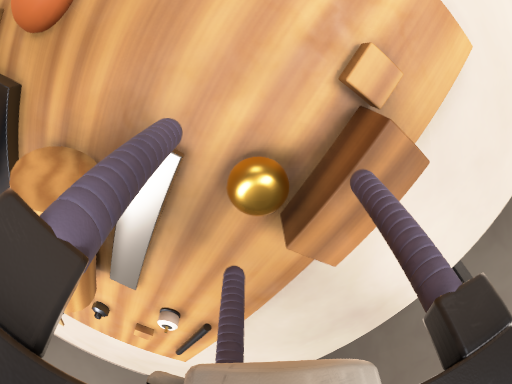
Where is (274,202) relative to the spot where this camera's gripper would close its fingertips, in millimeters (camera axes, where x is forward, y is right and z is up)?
(38, 14, -3)

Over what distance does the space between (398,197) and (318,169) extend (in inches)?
2.91

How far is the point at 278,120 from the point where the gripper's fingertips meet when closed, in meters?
0.075

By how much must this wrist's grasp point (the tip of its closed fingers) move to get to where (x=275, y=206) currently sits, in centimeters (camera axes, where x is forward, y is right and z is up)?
(4.1, 1.5, -0.6)

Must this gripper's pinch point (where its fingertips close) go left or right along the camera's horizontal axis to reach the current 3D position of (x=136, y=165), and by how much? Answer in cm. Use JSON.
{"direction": "left", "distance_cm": 3.8}

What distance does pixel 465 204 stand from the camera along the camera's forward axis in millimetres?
264

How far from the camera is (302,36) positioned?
0.141 metres

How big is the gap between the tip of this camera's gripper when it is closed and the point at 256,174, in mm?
32

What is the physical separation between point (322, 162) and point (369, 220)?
0.211 ft

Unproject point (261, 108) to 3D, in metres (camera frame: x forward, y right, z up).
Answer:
(0.172, 0.004, 0.067)

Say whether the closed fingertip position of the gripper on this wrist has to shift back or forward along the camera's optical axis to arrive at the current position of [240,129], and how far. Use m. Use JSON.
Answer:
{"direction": "forward", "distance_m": 0.039}

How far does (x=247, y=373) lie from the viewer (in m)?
0.031

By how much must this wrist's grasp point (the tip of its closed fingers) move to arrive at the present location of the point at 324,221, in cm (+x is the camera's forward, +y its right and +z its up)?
(2.8, 5.3, -1.7)

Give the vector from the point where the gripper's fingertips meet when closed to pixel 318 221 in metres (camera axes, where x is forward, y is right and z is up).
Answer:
(0.028, 0.048, -0.017)

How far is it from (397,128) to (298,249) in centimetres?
12.3

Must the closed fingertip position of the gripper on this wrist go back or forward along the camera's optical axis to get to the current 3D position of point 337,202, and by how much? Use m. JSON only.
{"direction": "forward", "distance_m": 0.019}

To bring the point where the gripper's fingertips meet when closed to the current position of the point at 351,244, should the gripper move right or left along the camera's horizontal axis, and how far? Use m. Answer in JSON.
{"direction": "right", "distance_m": 0.084}

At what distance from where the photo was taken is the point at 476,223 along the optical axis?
0.954ft

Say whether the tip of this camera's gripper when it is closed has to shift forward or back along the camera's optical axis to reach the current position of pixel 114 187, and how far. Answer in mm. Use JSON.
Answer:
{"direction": "back", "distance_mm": 89}

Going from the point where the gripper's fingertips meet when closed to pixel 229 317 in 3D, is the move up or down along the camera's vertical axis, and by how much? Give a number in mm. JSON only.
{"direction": "down", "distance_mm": 74}
